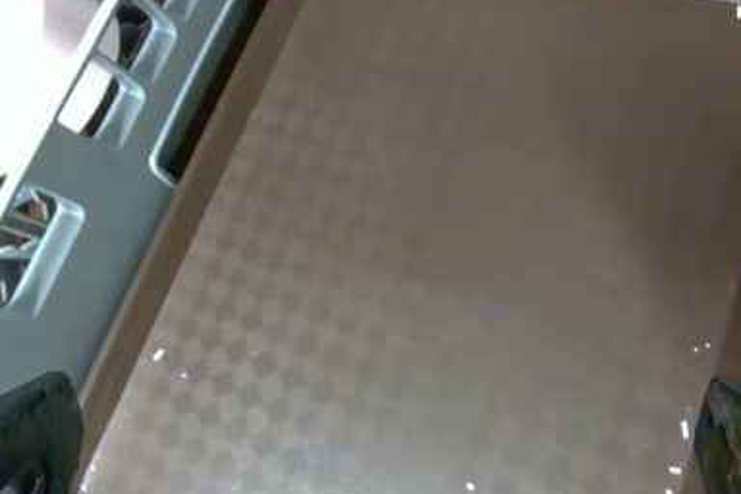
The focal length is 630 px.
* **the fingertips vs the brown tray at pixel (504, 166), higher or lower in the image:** lower
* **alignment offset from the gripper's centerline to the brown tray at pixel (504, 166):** 6 cm right and 4 cm down
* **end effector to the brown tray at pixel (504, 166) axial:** 23 cm
